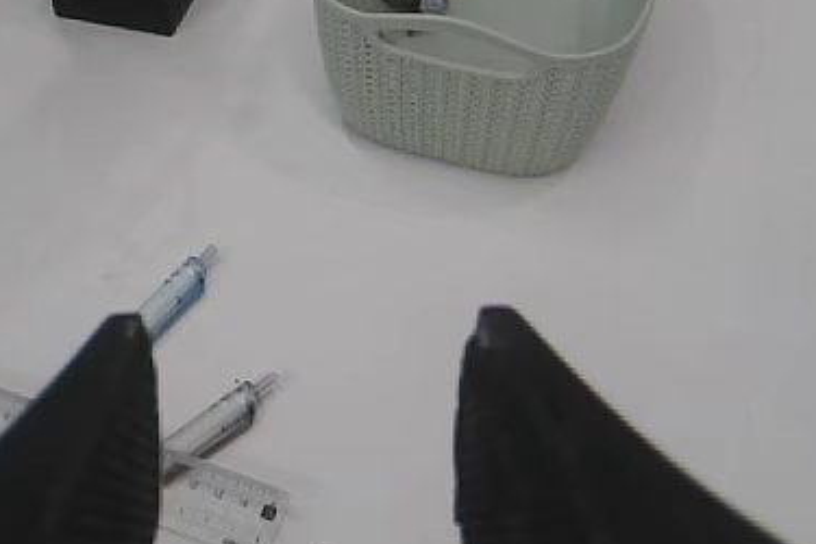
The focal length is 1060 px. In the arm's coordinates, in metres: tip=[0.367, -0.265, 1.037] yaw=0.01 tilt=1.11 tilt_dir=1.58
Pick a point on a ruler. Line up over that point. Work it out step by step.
Ruler: at (231, 512)
Spot straight below the gripper: below the picture
Gap right in the picture ≈ -0.023 m
Gap up in the picture ≈ 0.081 m
Picture right, in the arm's axes = (cos(yaw), sin(yaw)) = (cos(0.01), sin(0.01)) = (1.000, 0.010)
Picture up, in the arm's axes = (-sin(yaw), cos(yaw)) = (-0.010, 1.000)
Move = gap right × picture right + gap up × picture up = -0.023 × (1.000, 0.010) + 0.081 × (-0.010, 1.000) = (-0.024, 0.081) m
Goal = tip + move = (0.367, -0.265) + (-0.024, 0.081) = (0.343, -0.184) m
Length of the move = √((-0.024)² + 0.081²) = 0.084 m
Lined up already (within 0.02 m)? 0.084 ≥ 0.02, so no
